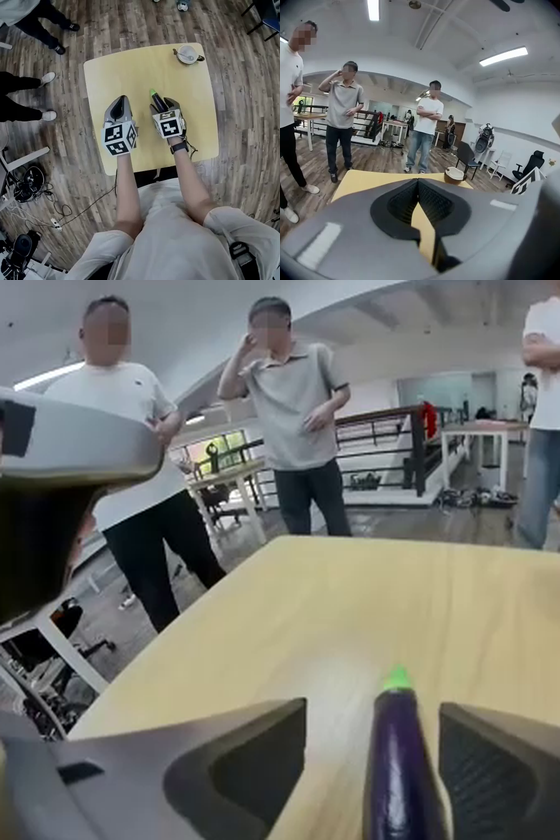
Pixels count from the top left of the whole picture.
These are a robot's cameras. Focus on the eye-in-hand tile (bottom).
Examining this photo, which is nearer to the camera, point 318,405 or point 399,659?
point 399,659

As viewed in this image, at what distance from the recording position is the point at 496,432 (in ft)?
5.72

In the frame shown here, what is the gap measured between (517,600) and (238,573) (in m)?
0.39

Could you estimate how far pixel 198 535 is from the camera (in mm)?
1325

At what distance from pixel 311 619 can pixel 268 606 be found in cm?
7.0

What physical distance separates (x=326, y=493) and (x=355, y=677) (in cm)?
131.5

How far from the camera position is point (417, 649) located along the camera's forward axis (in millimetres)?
181

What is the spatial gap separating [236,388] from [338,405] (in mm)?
520

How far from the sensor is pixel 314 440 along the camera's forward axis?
4.022ft

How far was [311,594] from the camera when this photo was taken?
306 millimetres

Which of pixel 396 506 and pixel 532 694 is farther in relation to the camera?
pixel 396 506

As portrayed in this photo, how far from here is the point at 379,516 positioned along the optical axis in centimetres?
251.7

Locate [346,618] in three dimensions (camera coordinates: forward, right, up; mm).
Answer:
(249, 66, -61)

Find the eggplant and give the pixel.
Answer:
(400, 817)

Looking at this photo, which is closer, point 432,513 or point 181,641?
point 181,641

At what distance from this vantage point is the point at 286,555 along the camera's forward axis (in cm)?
42.8

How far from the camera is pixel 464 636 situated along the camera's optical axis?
16.9cm

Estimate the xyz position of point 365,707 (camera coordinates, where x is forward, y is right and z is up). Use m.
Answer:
(0.161, 0.056, -0.111)
